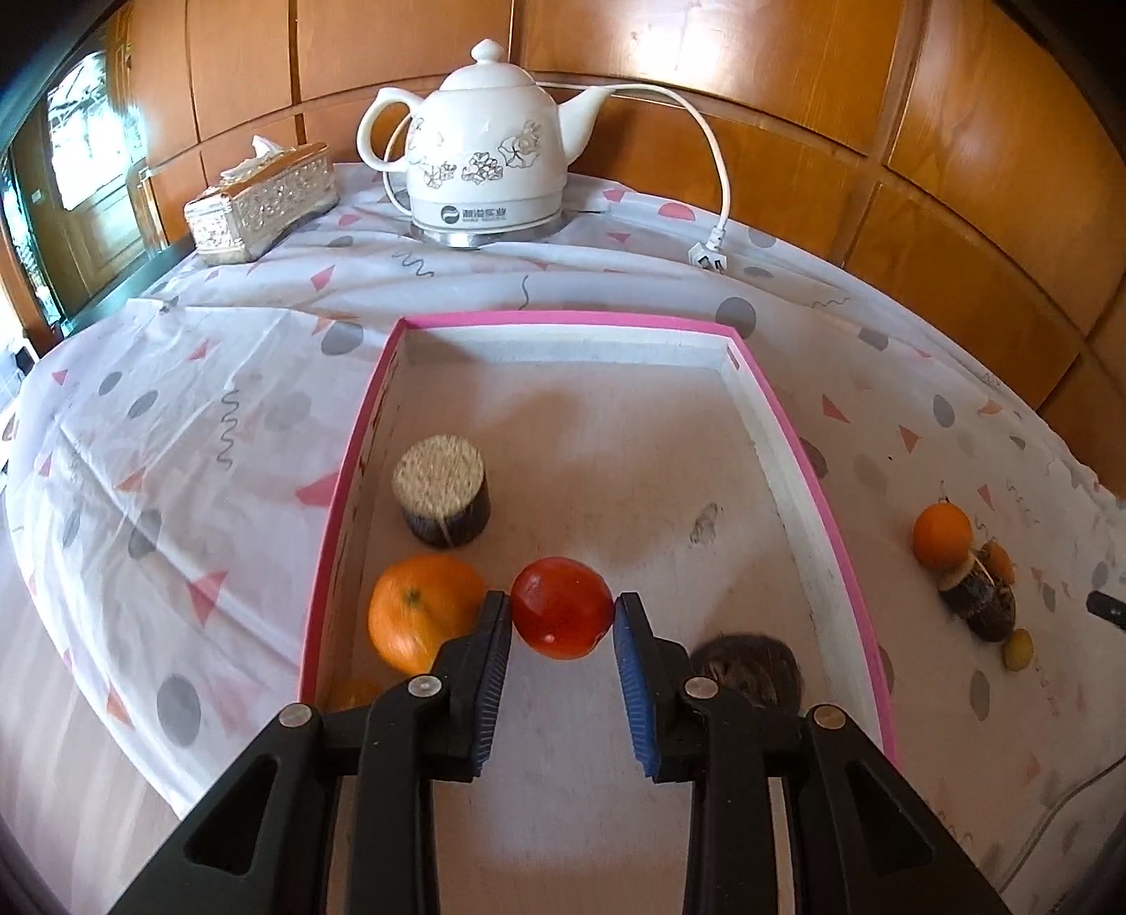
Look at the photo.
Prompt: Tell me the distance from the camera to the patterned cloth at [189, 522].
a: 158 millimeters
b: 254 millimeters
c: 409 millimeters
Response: a

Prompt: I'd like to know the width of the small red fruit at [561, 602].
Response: 29 millimeters

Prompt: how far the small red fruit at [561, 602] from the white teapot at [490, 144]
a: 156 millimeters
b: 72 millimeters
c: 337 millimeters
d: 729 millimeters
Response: c

